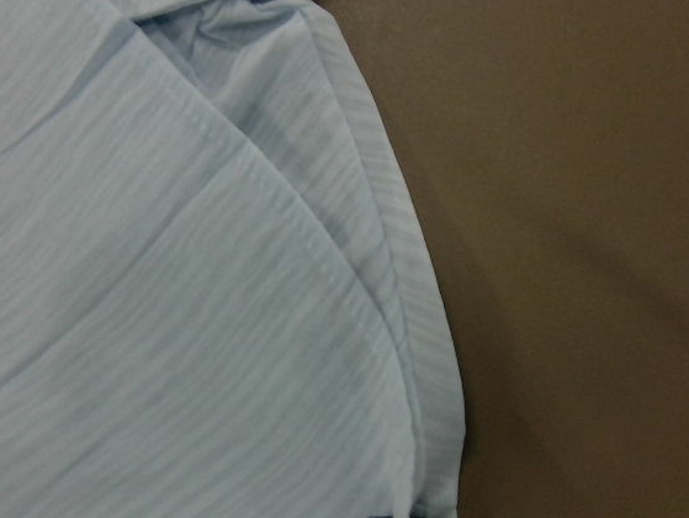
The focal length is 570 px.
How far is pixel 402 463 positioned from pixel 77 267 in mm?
113

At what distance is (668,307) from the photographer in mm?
147

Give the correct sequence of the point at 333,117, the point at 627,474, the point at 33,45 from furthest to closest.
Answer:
the point at 33,45 → the point at 333,117 → the point at 627,474

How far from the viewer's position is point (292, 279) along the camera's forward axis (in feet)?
0.540

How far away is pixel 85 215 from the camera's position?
178mm

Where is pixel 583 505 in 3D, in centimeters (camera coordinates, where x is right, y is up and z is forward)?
(6.1, -6.3, 14.7)

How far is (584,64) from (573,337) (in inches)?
2.96

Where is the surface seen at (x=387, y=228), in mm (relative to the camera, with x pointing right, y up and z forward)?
(12, 9, 161)

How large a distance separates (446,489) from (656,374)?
6.2cm

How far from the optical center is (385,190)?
0.163 meters

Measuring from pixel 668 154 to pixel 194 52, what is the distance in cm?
14.1

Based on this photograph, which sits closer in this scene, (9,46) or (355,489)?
(355,489)

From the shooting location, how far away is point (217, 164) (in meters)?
0.171

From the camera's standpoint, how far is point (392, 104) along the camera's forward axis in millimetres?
166

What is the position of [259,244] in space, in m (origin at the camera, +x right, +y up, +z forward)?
(-0.025, 0.004, 0.167)

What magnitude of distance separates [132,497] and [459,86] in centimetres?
15.1

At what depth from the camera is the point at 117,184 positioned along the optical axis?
17.7cm

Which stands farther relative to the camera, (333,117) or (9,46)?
(9,46)

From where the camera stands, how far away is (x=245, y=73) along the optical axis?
0.561 ft

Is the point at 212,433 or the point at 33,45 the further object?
the point at 33,45

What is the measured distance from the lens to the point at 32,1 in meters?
0.189

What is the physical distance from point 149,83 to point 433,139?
90 millimetres

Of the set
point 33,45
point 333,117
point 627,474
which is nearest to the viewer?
point 627,474
